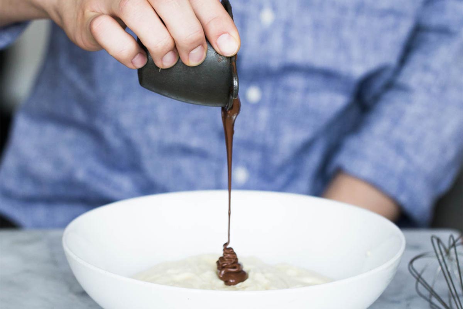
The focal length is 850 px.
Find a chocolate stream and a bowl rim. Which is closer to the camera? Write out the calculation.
Chocolate stream: at (229, 254), depth ≈ 67.9 cm
Bowl rim: at (226, 291), depth ≈ 55.9 cm
Compare the depths: 55.9 < 67.9
Closer to the camera: bowl rim
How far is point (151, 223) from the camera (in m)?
0.750
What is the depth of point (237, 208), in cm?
77.4
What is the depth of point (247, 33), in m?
0.998
